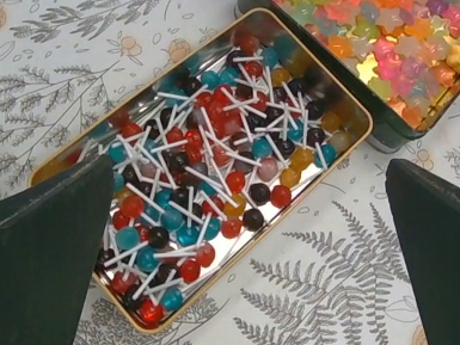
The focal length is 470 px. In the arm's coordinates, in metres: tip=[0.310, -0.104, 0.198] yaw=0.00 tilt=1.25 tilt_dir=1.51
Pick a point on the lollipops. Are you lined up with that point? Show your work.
Lollipops: pixel (204, 167)
Spot straight below the gripper: (210, 231)
Offset right in the image ≈ -0.006 m
Offset up in the image ≈ 0.039 m
Image right, in the arm's axes = (cos(yaw), sin(yaw)) = (cos(0.00), sin(0.00)) = (1.000, 0.000)
Image up, in the arm's axes = (-sin(yaw), cos(yaw)) = (0.000, 1.000)
Move = offset right * image right + offset up * image up = -0.006 * (1.000, 0.000) + 0.039 * (0.000, 1.000) = (-0.006, 0.039) m
Target = tip + move = (0.310, -0.104) + (-0.006, 0.039) = (0.304, -0.065) m
Distance to move = sqrt((-0.006)^2 + 0.039^2) = 0.039 m
Lined up (within 0.02 m)? 0.039 >= 0.02, so no
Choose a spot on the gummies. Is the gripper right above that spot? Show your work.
Gummies: pixel (394, 13)
Spot straight below the gripper: (210, 231)
Offset right in the image ≈ 0.140 m
Offset up in the image ≈ 0.172 m
Image right, in the arm's axes = (cos(yaw), sin(yaw)) = (cos(0.00), sin(0.00)) = (1.000, 0.000)
Image up, in the arm's axes = (-sin(yaw), cos(yaw)) = (0.000, 1.000)
Move = offset right * image right + offset up * image up = 0.140 * (1.000, 0.000) + 0.172 * (0.000, 1.000) = (0.140, 0.172) m
Target = tip + move = (0.310, -0.104) + (0.140, 0.172) = (0.450, 0.068) m
Distance to move = sqrt(0.140^2 + 0.172^2) = 0.222 m
Lined up (within 0.02 m)? 0.222 >= 0.02, so no
